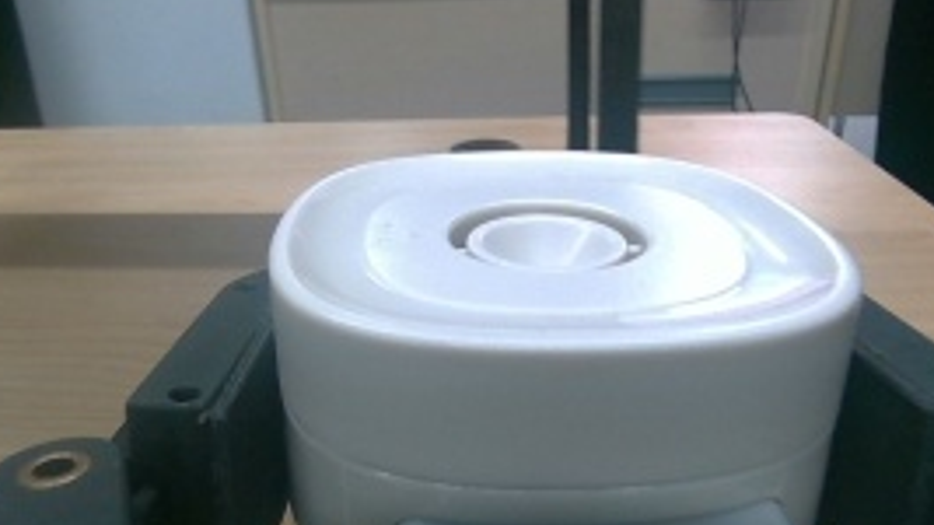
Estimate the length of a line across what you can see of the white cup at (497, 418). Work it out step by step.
Real span ≈ 5.1 cm
Edge pixels: (288, 418), (834, 418)
Span in pixels = 834 - 288 = 546 px
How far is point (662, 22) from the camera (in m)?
1.557
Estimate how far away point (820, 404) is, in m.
0.069
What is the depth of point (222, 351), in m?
0.078
